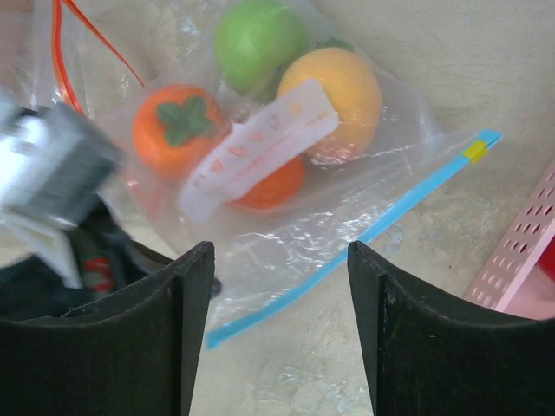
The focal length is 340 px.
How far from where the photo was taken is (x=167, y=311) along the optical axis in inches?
3.70

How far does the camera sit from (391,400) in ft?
0.316

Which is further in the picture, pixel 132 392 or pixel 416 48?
pixel 416 48

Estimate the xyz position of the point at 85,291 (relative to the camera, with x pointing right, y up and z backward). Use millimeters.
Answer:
(-95, -38, -162)

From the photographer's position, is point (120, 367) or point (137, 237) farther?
point (137, 237)

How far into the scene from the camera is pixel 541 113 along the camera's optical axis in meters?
0.275

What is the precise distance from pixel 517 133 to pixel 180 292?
0.983 ft

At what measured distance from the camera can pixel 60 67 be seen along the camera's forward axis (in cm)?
38.4

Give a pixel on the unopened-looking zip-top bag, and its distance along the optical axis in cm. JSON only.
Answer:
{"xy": [286, 235], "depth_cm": 32.4}

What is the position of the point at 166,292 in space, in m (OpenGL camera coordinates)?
(-0.032, -0.022, -0.094)

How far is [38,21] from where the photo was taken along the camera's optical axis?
389 millimetres

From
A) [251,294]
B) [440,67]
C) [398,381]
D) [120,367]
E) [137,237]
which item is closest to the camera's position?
[120,367]

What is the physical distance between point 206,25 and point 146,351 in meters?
0.347

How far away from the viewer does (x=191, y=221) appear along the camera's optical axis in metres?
0.343

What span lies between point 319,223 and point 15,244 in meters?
0.313

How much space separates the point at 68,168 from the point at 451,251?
0.286m

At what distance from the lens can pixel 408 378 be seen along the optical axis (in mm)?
83

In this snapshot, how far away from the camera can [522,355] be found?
0.048 metres
